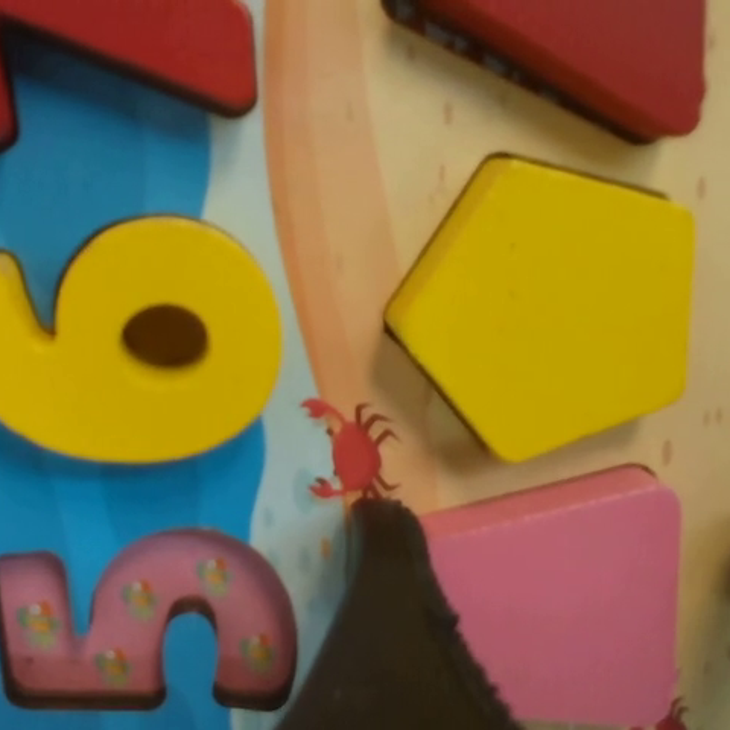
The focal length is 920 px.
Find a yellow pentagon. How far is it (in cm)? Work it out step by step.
Location: (552, 304)
Endpoints: (476, 435), (640, 190)
Size in the image = sqrt((640 - 476)^2 + (435 - 190)^2) = 295 px
Physical size ≈ 3.3 cm
Distance from the camera = focal length * physical size / size in the image = 920 * 3.3 / 295 = 10.3 cm
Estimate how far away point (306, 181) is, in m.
0.11
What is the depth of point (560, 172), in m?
0.10
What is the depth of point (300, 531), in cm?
12.0
